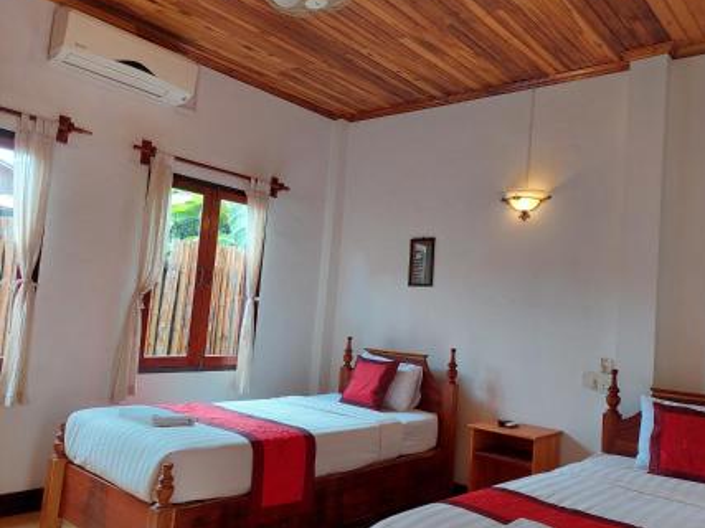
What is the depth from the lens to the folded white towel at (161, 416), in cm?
308.1
